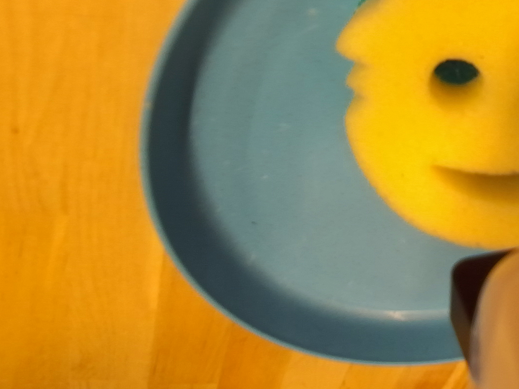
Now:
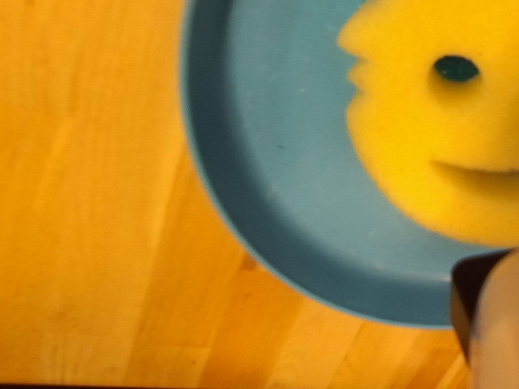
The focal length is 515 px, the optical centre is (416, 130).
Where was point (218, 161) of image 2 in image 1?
[194, 248]
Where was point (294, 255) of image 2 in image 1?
[277, 313]
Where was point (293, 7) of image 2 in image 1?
[246, 112]
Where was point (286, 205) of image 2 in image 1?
[266, 269]
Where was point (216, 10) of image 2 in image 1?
[172, 131]
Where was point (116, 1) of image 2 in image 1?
[89, 122]
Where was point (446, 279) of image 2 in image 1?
[426, 317]
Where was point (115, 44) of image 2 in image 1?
[94, 155]
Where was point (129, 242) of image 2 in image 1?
[131, 306]
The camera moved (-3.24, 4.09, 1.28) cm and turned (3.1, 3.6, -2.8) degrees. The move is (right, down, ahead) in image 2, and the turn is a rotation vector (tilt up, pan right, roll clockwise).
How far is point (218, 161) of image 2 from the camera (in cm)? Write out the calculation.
In image 1: (194, 248)
Lens distortion: small
Corrected for the turn = (194, 248) rotated by (-3.1, -3.6, 2.8) degrees = (145, 269)
Shift in y = 269 − 161 = 108 px
Pixels from centre = 269 − 130 = 139 px
Depth = (focal length × move down − pixels from centre × move ahead) / shift = (515 × 4.09 − 139 × 1.28) / 108 = (2106.35 − 177.92) / 108 = 1928.43 / 108 = 17.9 cm
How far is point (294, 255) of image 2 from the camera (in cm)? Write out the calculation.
In image 1: (277, 313)
Lens distortion: small
Corrected for the turn = (277, 313) rotated by (-3.1, -3.6, 2.8) degrees = (228, 341)
Shift in y = 341 − 255 = 86 px
Pixels from centre = 341 − 130 = 211 px
Depth = (focal length × move down − pixels from centre × move ahead) / shift = (515 × 4.09 − 211 × 1.28) / 86 = (2106.35 − 270.08) / 86 = 1836.27 / 86 = 21.4 cm
